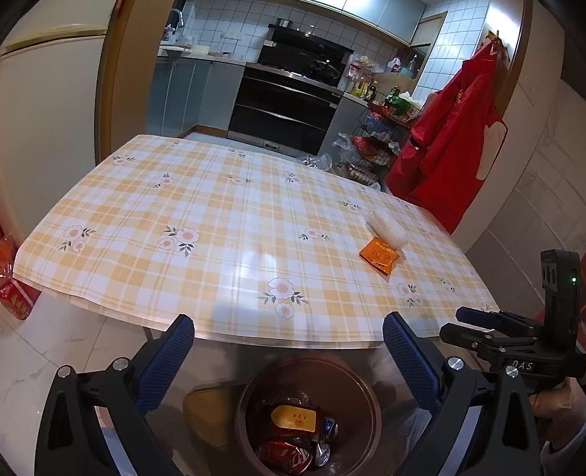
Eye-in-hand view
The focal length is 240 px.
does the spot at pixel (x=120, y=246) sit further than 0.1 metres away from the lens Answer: Yes.
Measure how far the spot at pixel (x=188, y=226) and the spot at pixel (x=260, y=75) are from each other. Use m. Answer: 1.97 metres.
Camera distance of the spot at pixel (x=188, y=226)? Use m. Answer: 0.37 metres.
